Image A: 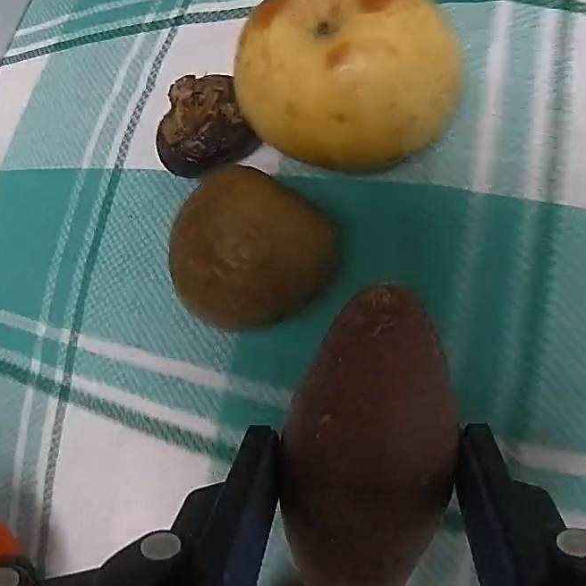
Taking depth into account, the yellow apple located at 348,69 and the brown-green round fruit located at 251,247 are 5.3 cm apart.
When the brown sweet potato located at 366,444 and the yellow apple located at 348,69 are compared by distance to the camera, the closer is the brown sweet potato.
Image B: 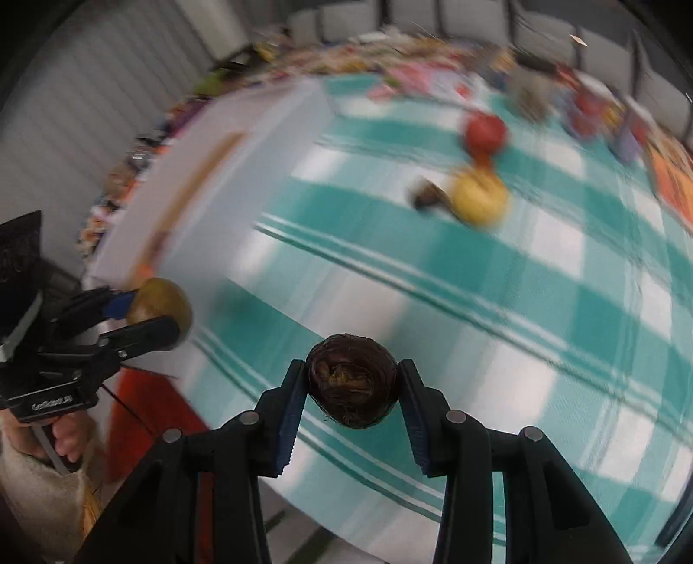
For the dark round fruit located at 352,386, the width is 3.8 cm.
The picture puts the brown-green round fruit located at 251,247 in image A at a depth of 14.2 cm.
